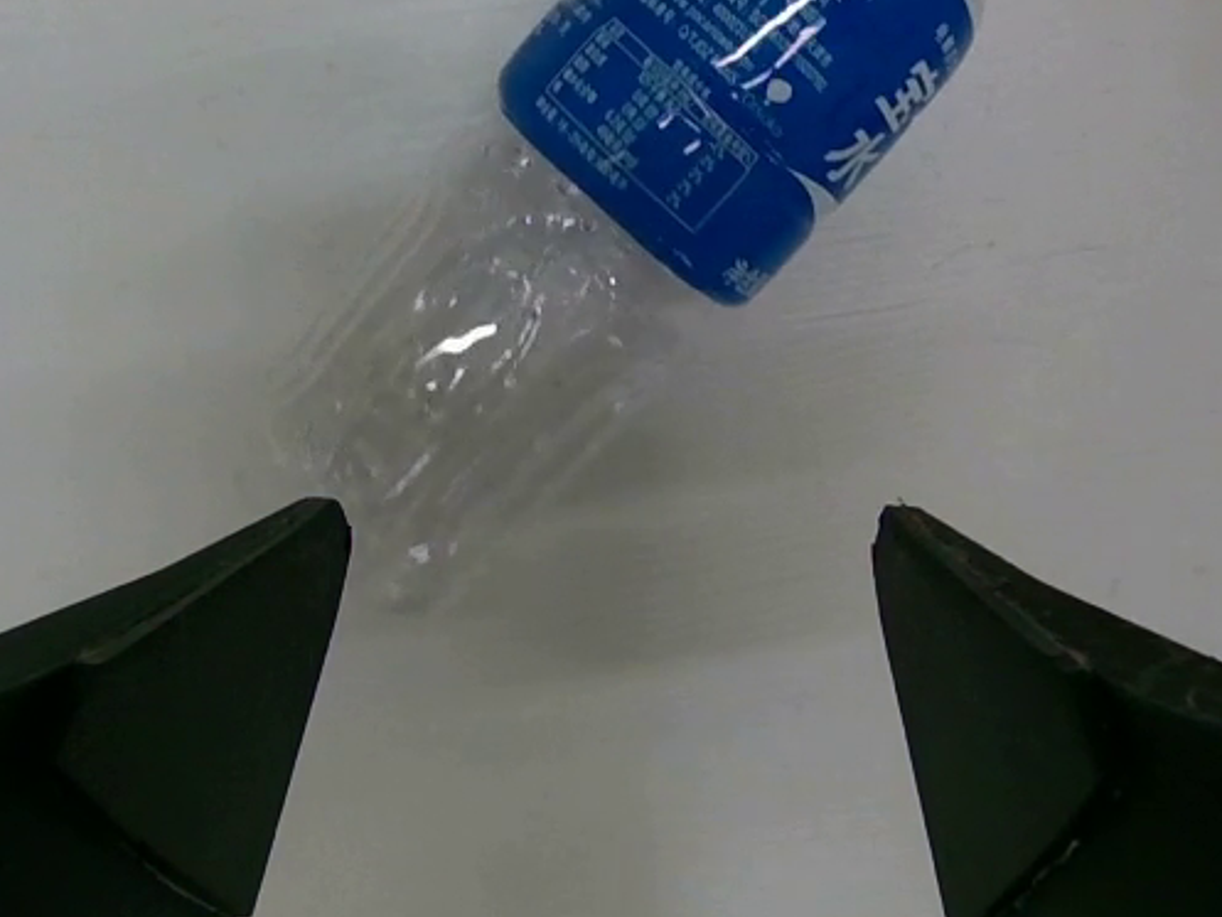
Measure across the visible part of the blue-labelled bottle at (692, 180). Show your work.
Physical size ~ 5.9 cm
Endpoints: (529, 37), (786, 262)
Apparent size = sqrt((786 - 529)**2 + (262 - 37)**2) = 342 px
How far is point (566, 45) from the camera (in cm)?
16.0
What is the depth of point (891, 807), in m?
0.304
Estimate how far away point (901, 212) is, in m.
0.228
